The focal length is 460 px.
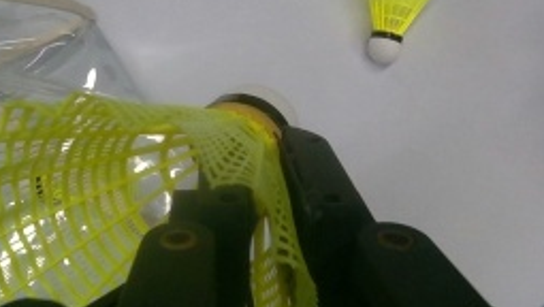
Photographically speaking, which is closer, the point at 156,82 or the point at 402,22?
the point at 156,82

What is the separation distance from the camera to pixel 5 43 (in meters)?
0.314

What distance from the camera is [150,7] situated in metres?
0.361

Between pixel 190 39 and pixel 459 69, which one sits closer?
pixel 190 39

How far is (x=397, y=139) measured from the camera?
0.405 m

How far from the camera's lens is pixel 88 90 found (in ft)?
1.079

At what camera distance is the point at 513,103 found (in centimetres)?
44.9

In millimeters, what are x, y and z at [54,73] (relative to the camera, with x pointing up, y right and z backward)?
(60, -163, -326)

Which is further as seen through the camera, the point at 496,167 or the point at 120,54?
the point at 496,167

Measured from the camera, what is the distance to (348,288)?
0.264 ft

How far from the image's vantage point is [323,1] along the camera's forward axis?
0.411 m

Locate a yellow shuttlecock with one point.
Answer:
(116,203)

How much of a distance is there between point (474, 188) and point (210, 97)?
239 millimetres

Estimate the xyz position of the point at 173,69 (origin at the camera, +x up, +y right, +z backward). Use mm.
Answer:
(67, -78, -357)

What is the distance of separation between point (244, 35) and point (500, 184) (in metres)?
0.256

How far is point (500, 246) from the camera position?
0.415 meters

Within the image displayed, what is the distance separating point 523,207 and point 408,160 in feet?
0.372
